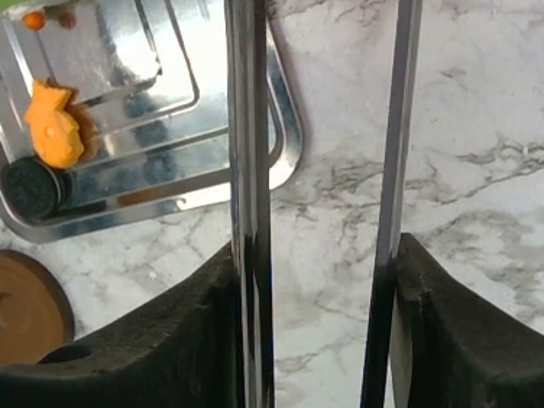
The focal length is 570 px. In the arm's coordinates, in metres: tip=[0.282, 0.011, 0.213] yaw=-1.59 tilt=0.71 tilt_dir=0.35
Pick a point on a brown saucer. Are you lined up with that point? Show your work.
Brown saucer: at (13, 306)
Spot straight below the gripper: (430, 128)
Gap right in the image ≈ -0.332 m
Gap up in the image ≈ -0.157 m
Image right, in the arm's axes = (cos(yaw), sin(yaw)) = (cos(-1.59), sin(-1.59)) = (-0.019, -1.000)
Image up, in the arm's axes = (-sin(yaw), cos(yaw)) = (1.000, -0.019)
Move = gap right × image right + gap up × image up = -0.332 × (-0.019, -1.000) + (-0.157) × (1.000, -0.019) = (-0.151, 0.335) m
New position = tip + move = (0.282, 0.011) + (-0.151, 0.335) = (0.131, 0.346) m
Distance to move = √((-0.151)² + 0.335²) = 0.367 m
Lined up (within 0.02 m)? 0.367 ≥ 0.02, so no
